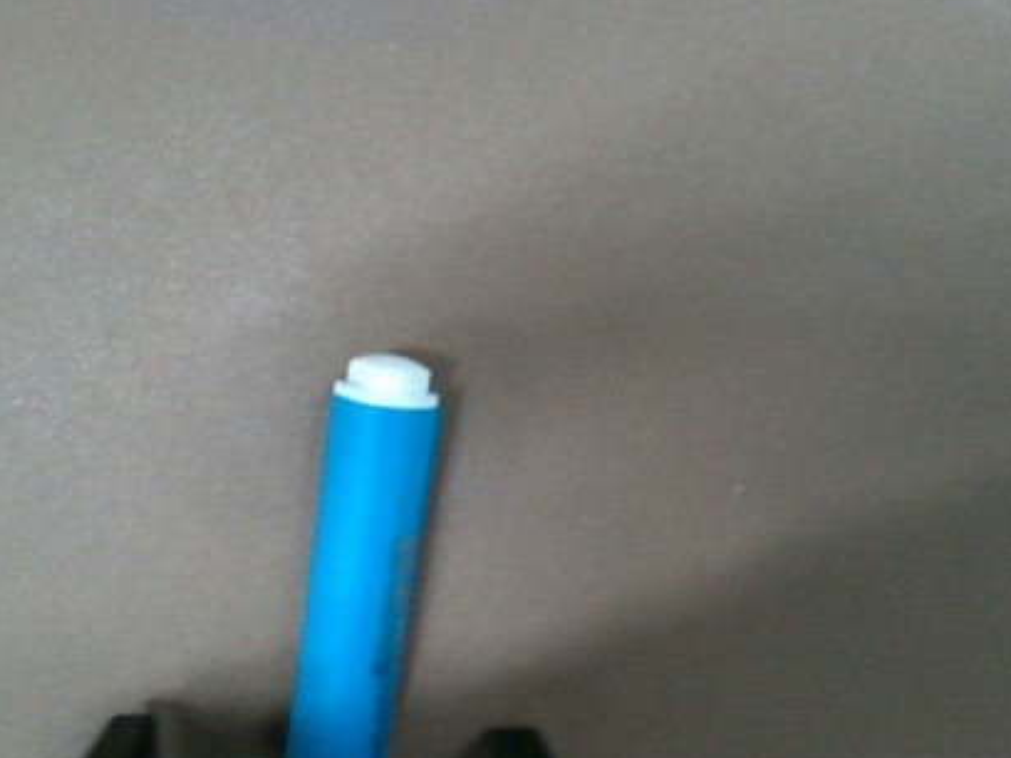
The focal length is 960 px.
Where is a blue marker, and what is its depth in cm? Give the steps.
Position in the image: (385, 405)
Edges: (295, 678), (395, 691)
Size in pixels = √((395 − 295)² + (691 − 678)²) = 101 px
Actual size ≈ 1.5 cm
Depth = focal length × actual size / size in pixels = 960 × 1.5 / 101 = 14.3 cm
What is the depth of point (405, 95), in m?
0.141
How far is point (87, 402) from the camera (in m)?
0.153
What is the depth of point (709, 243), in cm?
13.8
